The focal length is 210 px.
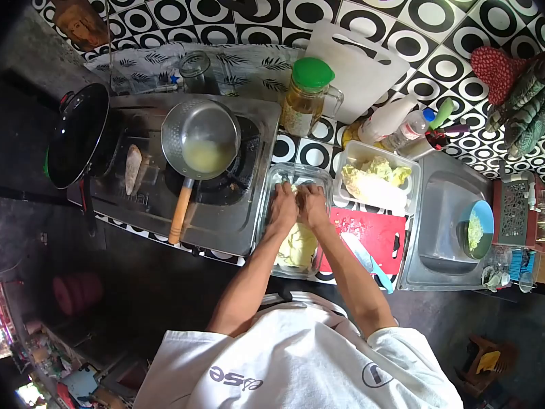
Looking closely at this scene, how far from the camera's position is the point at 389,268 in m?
0.555

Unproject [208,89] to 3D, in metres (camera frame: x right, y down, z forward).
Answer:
(-0.189, -0.332, 0.525)

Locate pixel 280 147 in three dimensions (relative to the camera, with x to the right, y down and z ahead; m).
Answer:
(0.023, -0.169, 0.605)

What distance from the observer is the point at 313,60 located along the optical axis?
34.6cm

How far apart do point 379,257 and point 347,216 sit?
0.164 meters

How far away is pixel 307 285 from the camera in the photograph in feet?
1.783

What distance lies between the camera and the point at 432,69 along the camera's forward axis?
0.276 m

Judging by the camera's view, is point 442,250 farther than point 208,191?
Yes

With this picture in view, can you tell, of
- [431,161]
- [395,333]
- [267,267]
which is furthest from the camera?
[431,161]

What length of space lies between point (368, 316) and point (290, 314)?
148 mm

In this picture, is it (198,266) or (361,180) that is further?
(198,266)

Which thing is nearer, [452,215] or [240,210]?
[240,210]

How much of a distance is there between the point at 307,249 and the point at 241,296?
24.8 centimetres

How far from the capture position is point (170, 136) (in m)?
0.407

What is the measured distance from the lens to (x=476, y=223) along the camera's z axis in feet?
1.570

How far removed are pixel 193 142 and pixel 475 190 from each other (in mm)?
1005

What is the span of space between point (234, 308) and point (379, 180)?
1.370 ft

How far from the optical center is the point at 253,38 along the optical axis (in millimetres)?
356

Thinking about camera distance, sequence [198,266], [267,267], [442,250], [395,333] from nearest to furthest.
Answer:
1. [395,333]
2. [267,267]
3. [442,250]
4. [198,266]

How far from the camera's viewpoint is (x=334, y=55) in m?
0.331

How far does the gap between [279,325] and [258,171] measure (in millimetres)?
322

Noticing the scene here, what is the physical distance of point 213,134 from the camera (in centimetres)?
44.1

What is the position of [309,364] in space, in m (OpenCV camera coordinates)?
(0.051, 0.230, 0.234)
